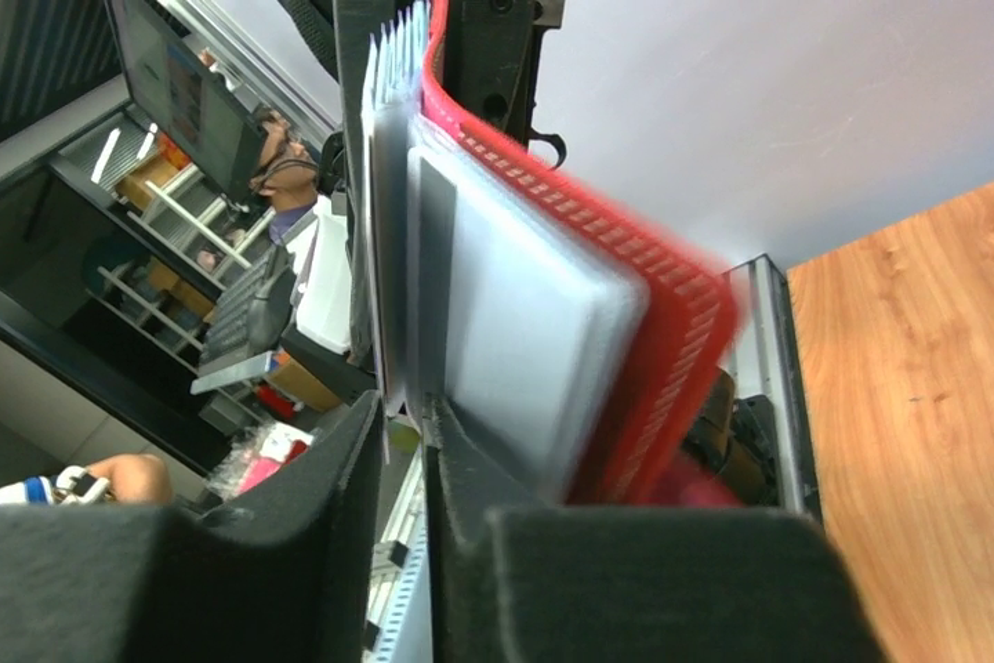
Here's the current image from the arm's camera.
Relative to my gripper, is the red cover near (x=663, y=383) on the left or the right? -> right
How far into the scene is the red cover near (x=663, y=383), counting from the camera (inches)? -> 3.5 inches
